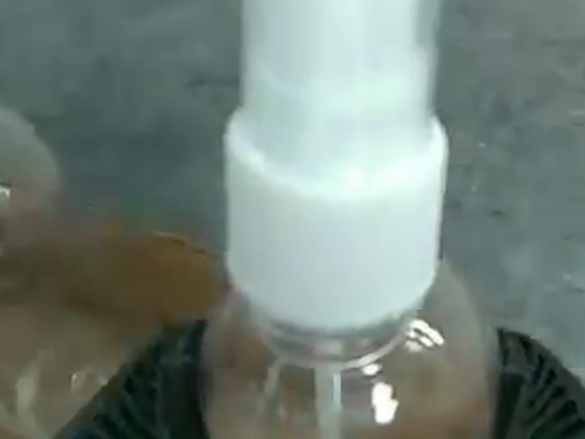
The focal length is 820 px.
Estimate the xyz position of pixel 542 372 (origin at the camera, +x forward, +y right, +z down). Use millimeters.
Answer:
(111, 34, 21)

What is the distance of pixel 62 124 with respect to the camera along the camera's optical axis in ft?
0.787

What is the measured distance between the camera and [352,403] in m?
0.114

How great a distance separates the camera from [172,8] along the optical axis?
25.9 cm

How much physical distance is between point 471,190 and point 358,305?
119mm

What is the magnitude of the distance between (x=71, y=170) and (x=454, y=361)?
0.149 metres

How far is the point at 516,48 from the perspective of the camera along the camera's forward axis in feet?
0.775

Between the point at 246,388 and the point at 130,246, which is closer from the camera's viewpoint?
the point at 246,388

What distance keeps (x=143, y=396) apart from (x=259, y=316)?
0.018 meters

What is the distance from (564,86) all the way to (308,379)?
150 mm

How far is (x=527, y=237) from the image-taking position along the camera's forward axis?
0.205m

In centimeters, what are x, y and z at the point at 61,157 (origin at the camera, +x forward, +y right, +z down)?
(23.4, -6.3, -1.7)

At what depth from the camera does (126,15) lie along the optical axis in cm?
25.9

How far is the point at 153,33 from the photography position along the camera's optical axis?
254 millimetres

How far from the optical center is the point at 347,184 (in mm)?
94

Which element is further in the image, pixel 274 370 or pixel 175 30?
pixel 175 30

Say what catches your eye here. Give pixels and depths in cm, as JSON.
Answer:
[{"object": "capped bottle", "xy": [334, 275], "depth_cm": 10.1}]

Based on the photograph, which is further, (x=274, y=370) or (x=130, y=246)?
(x=130, y=246)
